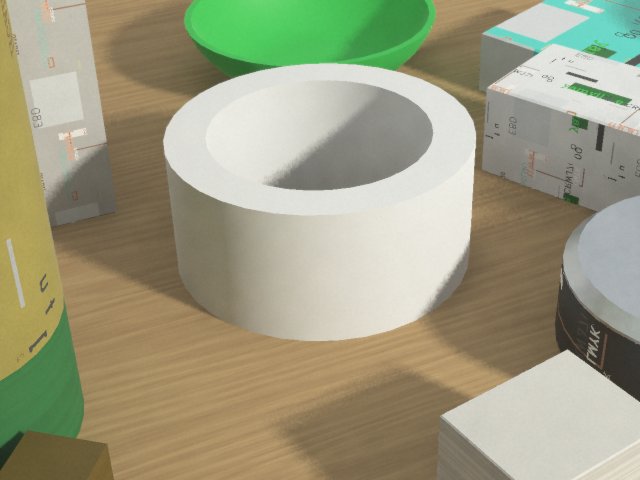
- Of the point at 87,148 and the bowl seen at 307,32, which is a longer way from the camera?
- The bowl seen at 307,32 is further away.
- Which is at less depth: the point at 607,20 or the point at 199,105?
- The point at 199,105 is the nearer one.
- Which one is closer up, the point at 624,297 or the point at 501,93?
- That's the point at 624,297.
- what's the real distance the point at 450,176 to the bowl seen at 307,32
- Best guess: 21.9 centimeters.
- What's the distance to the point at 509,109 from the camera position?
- 42.1 centimeters, roughly.
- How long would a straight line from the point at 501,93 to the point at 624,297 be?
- That's roughly 12.7 centimeters.
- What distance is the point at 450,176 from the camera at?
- 34.9 centimeters from the camera.
